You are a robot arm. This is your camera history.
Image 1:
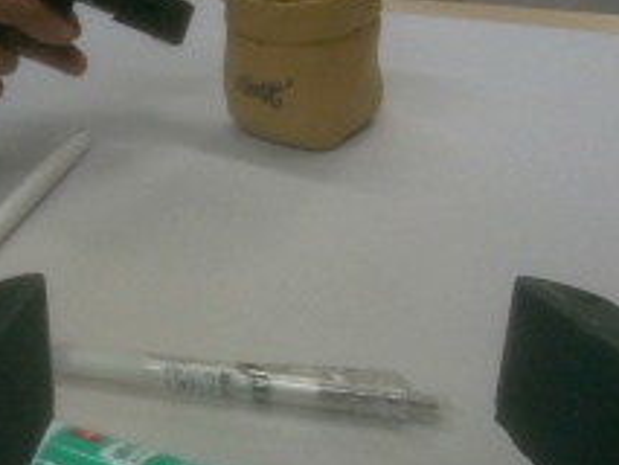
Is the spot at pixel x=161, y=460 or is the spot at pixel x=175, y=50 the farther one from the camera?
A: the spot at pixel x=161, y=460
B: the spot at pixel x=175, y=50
B

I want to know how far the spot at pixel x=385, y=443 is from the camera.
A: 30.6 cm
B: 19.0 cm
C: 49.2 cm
B

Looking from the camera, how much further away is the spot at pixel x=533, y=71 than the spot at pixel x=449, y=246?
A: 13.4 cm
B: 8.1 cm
A

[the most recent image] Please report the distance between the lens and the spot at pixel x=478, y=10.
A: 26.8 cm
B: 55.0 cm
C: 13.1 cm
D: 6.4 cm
B

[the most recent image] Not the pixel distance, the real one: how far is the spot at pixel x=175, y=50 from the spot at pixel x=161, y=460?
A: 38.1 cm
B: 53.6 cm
A

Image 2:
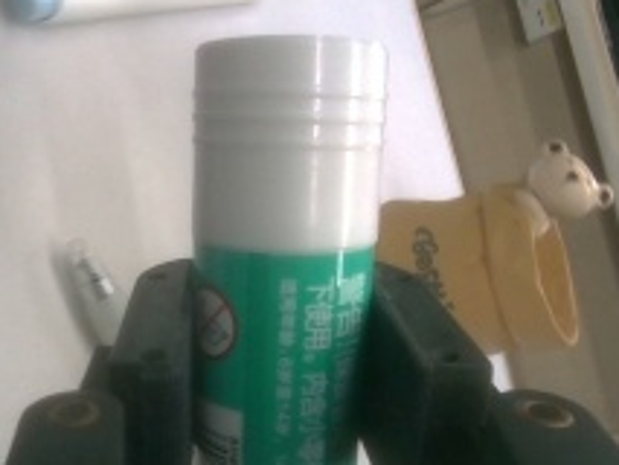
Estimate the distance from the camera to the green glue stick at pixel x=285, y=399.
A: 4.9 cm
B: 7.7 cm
B

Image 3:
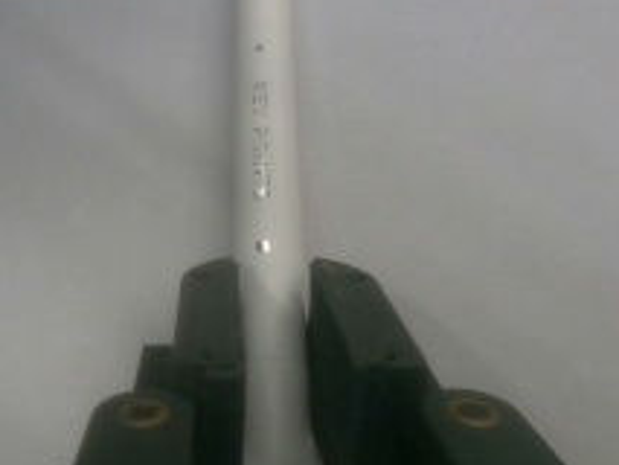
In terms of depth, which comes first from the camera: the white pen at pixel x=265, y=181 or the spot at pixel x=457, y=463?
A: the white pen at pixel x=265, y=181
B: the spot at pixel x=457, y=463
B

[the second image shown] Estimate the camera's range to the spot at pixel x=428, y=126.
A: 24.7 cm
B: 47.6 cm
B

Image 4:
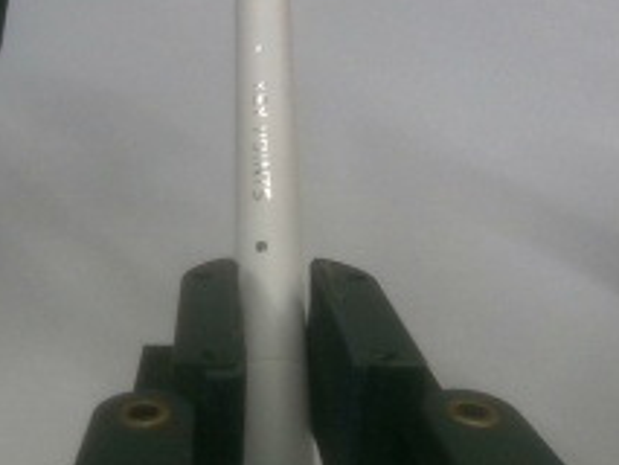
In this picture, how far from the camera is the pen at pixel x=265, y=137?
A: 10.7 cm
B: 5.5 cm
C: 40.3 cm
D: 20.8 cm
A

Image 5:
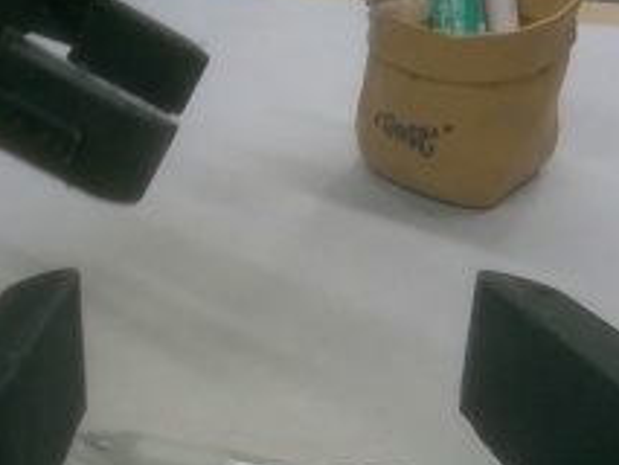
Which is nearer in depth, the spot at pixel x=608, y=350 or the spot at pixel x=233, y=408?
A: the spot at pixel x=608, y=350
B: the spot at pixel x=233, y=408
A

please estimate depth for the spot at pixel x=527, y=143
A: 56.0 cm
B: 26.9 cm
B

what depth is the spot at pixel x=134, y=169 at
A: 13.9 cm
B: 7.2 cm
A

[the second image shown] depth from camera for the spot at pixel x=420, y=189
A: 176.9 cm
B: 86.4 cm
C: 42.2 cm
C

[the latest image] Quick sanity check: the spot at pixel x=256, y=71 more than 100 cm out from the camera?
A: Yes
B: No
B

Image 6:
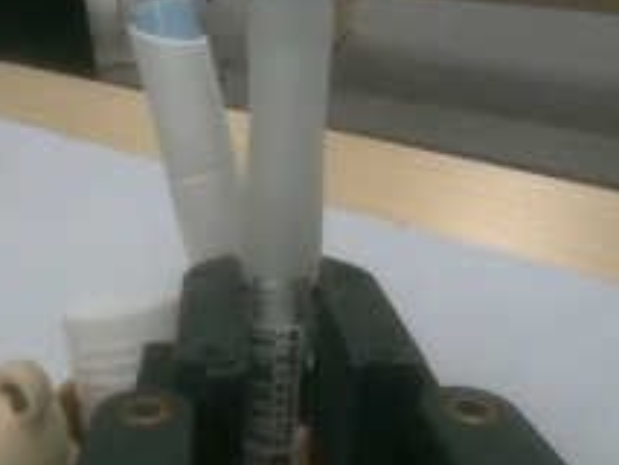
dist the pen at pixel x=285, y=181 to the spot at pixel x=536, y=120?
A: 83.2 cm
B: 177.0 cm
B

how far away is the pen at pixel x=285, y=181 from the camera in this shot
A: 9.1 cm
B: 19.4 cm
A

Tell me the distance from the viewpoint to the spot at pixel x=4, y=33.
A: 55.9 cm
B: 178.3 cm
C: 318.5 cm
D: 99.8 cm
D

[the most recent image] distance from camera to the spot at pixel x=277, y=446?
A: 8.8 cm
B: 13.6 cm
A

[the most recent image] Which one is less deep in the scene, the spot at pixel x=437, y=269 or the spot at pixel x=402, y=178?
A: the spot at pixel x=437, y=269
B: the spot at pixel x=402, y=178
A

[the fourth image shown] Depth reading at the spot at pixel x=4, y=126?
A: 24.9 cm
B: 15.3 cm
A

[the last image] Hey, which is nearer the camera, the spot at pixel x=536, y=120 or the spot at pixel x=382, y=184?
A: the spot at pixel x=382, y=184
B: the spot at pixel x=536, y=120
A

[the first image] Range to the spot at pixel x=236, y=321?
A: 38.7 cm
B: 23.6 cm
B

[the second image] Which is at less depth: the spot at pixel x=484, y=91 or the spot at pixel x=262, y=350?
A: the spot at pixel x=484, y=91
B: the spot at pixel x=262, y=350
B

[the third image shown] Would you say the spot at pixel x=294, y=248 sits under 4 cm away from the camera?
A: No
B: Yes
A

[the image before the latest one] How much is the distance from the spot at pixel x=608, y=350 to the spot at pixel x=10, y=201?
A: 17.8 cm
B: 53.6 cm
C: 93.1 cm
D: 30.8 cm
D

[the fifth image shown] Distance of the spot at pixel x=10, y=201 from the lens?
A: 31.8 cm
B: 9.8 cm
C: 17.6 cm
A

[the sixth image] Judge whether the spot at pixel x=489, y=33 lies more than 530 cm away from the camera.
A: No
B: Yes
A

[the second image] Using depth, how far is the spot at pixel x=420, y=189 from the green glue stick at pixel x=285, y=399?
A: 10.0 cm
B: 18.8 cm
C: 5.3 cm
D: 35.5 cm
D

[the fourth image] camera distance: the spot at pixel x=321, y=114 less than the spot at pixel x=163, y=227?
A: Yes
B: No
B

